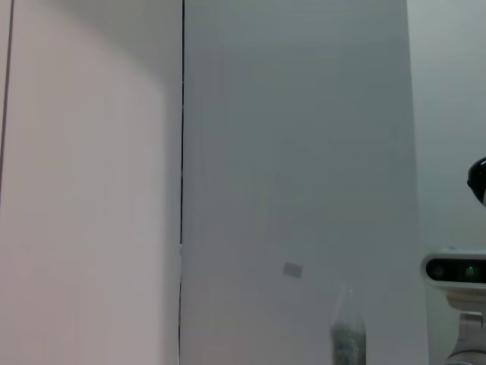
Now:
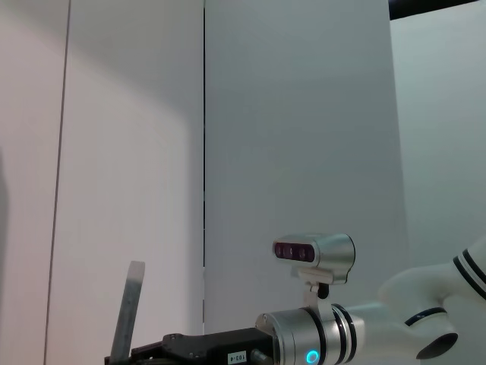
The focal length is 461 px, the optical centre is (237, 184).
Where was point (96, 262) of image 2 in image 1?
[53, 268]
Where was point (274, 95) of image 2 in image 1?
[267, 59]
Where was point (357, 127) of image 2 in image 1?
[365, 102]
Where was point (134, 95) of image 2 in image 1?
[102, 48]
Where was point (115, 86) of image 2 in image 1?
[78, 34]
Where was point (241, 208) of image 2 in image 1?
[225, 192]
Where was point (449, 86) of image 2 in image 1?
[423, 60]
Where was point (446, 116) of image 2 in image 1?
[418, 92]
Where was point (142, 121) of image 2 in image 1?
[111, 82]
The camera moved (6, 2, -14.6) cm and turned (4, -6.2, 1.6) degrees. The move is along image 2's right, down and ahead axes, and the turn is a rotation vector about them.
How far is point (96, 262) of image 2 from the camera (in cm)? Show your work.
Match in image 1: (53, 268)
Lens distortion: small
Without the rotation = (53, 268) rotated by (-4, 6.2, -1.6) degrees = (109, 302)
Disparity in y = 302 - 262 = 40 px
Pixels from centre = 302 - 184 = 118 px
Depth = (focal length · move down - pixels from centre · move ahead) / disparity = (461 · 2 - 118 · (-14.6)) / 40 = (922 - (-1722.8)) / 40 = 2644.8 / 40 = 66.1 cm
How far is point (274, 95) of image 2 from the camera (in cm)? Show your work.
Match in image 1: (267, 59)
Lens distortion: small
Without the rotation = (267, 59) rotated by (-4, 6.2, -1.6) degrees = (314, 90)
Disparity in x = 314 - 274 = 40 px
Pixels from centre = 314 - 237 = 77 px
Depth = (focal length · move right - pixels from centre · move ahead) / disparity = (461 · 6 - 77 · (-14.6)) / 40 = (2766 - (-1124.2)) / 40 = 3890.2 / 40 = 97.3 cm
